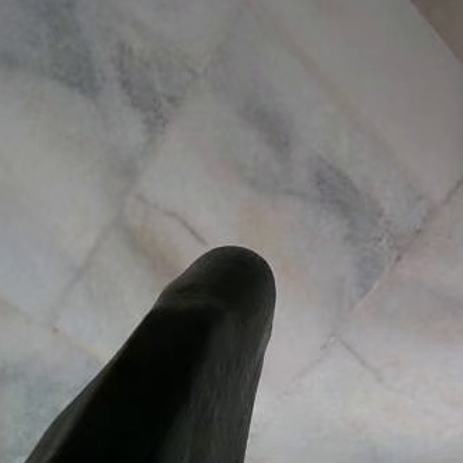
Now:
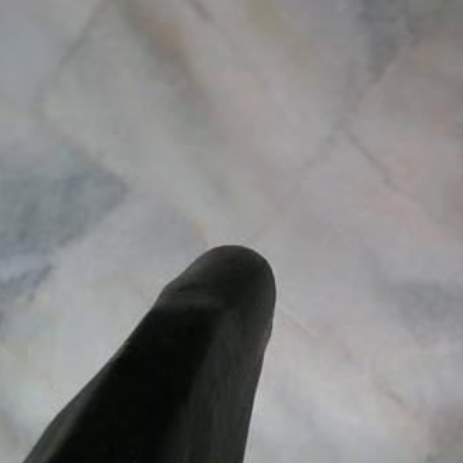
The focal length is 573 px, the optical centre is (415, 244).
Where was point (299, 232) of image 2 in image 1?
[301, 425]
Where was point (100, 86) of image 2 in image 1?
[108, 303]
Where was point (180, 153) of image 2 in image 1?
hidden
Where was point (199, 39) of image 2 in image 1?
hidden
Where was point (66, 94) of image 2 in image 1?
[77, 311]
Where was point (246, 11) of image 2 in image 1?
[238, 236]
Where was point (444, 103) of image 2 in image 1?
[428, 312]
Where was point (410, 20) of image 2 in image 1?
[392, 240]
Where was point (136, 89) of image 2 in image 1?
[141, 305]
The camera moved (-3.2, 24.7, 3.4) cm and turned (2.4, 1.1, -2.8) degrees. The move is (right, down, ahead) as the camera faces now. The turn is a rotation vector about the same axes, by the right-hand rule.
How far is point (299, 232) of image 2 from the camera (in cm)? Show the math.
In image 1: (301, 425)
Lens distortion: small
Without the rotation = (301, 425) rotated by (-2.4, -1.1, 2.8) degrees = (278, 446)
Parallax in y = 446 − 232 = 214 px
Pixels from centre = 446 − 244 = 202 px
Depth = (focal length × move down − pixels from centre × move ahead) ÷ parallax = (573 × 24.7 − 202 × 3.4) ÷ 214 = (14153.1 − 686.8) ÷ 214 = 13466.3 ÷ 214 = 62.9 cm
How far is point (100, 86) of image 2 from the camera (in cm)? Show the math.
In image 1: (108, 303)
Lens distortion: small
Without the rotation = (108, 303) rotated by (-2.4, -1.1, 2.8) degrees = (89, 313)
Parallax in y = 313 − 86 = 227 px
Pixels from centre = 313 − 244 = 69 px
Depth = (focal length × move down − pixels from centre × move ahead) ÷ parallax = (573 × 24.7 − 69 × 3.4) ÷ 227 = (14153.1 − 234.6) ÷ 227 = 13918.5 ÷ 227 = 61.3 cm
